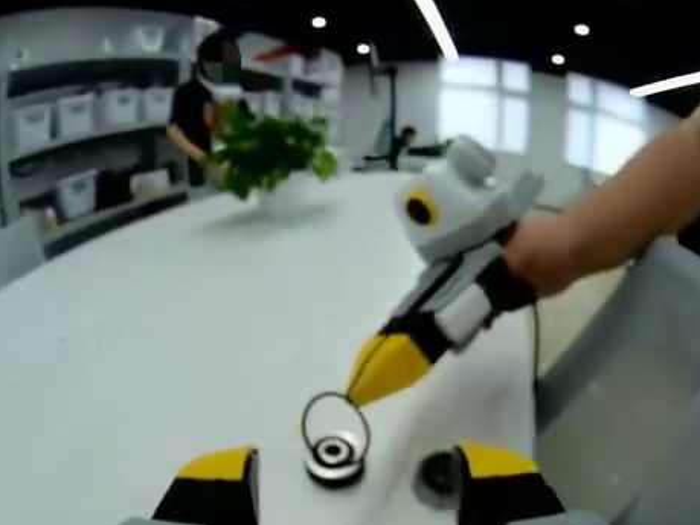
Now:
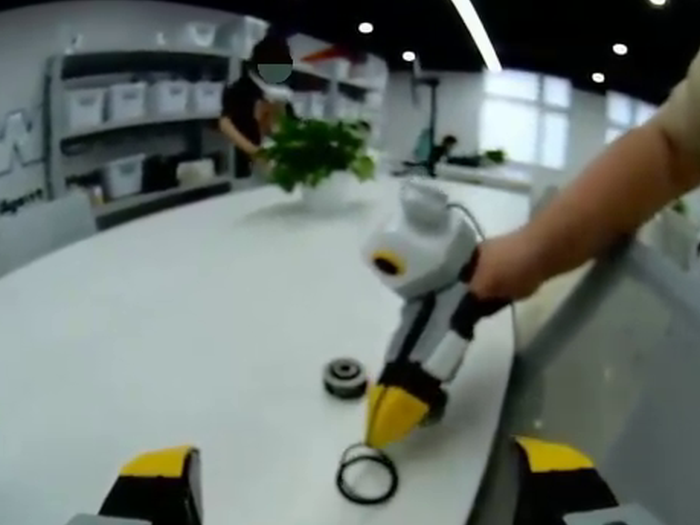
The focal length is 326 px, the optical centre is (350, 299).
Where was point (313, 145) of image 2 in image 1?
[266, 144]
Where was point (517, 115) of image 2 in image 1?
[476, 101]
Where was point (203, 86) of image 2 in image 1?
[153, 92]
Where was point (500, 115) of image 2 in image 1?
[459, 102]
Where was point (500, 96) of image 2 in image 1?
[458, 84]
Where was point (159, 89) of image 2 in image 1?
[107, 99]
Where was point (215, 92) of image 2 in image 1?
[166, 98]
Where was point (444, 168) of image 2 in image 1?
[406, 160]
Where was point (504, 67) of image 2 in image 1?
[461, 55]
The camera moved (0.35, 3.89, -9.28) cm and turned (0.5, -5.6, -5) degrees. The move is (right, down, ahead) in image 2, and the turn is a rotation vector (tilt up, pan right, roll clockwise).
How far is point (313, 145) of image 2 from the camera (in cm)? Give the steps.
In image 1: (266, 144)
Lens distortion: too large to triangulate
Estimated depth ~ 81.5 cm
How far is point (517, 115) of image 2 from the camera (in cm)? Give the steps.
In image 1: (476, 101)
Lens distortion: too large to triangulate
Estimated depth ~ 387.3 cm
